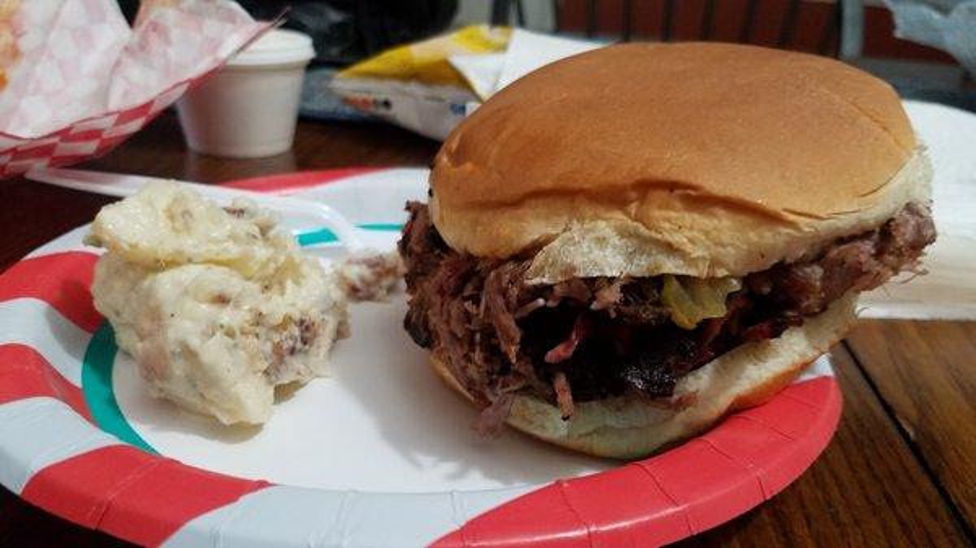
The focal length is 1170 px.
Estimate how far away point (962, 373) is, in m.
0.33
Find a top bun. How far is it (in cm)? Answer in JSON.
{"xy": [675, 161], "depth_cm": 26.3}
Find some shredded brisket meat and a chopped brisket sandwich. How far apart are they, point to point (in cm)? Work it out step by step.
Shredded brisket meat: at (614, 314), depth ~ 26.0 cm
Chopped brisket sandwich: at (659, 234), depth ~ 25.8 cm
Gap in the image plane ~ 2.0 cm
Depth gap = 26.0 - 25.8 = 0.2 cm
Straight-line distance = sqrt(gap in the image plane**2 + depth gap**2) = sqrt(2.0**2 + 0.2**2) = 2.0 cm
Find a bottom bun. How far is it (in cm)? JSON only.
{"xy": [692, 389], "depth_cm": 27.4}
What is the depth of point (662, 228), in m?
0.26
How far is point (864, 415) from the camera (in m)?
0.30
